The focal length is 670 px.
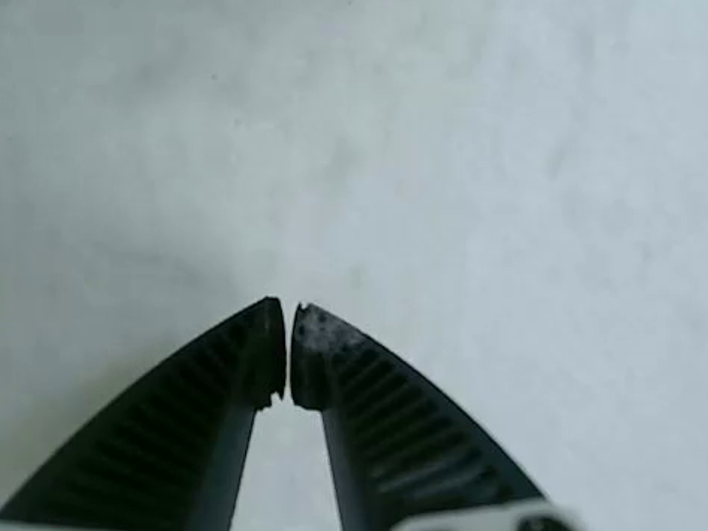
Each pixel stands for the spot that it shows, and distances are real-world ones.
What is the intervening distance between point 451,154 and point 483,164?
1.1cm

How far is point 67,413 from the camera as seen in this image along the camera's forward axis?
0.159 metres

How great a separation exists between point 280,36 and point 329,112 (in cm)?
2.4

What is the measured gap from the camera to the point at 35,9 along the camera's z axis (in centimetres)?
15.8

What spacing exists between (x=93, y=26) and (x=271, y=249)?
70 mm

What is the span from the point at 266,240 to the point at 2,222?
0.063 metres

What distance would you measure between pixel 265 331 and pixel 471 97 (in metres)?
0.109

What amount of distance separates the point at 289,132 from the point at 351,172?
0.021 meters

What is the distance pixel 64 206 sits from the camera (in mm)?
159

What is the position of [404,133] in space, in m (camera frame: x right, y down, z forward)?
(0.014, -0.038, 0.192)

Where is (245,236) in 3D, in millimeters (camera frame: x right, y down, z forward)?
(-28, -8, 175)

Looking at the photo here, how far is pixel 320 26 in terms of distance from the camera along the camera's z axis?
0.601 ft

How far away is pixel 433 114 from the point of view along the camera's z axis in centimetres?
19.5

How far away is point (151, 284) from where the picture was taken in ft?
0.545

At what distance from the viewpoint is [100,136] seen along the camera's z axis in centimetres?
16.3

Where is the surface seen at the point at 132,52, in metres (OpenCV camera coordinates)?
(-0.055, -0.053, 0.166)

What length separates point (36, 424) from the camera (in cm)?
15.6

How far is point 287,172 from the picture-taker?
17.9 centimetres
